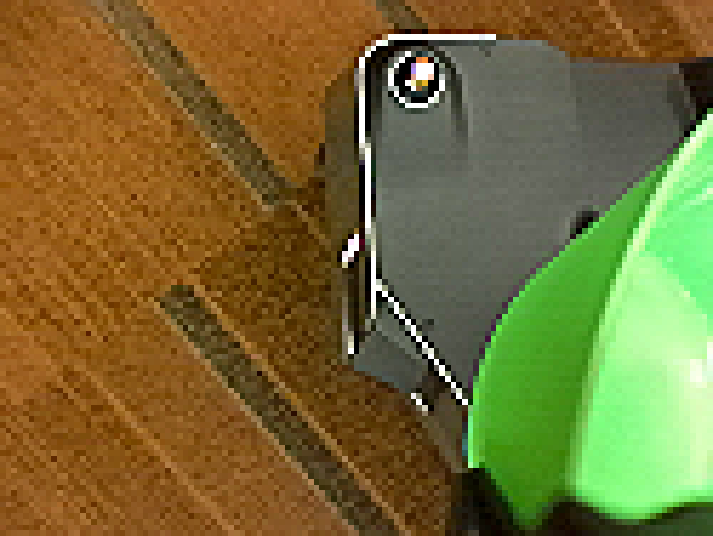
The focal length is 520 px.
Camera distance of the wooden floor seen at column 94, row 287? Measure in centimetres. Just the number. 71.8
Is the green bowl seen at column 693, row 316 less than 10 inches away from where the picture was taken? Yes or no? yes
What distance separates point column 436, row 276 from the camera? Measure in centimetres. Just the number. 46.1
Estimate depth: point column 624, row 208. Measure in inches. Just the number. 4.9
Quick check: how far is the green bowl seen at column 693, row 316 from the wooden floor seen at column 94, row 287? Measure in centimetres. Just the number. 71.7
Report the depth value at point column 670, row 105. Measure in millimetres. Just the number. 547
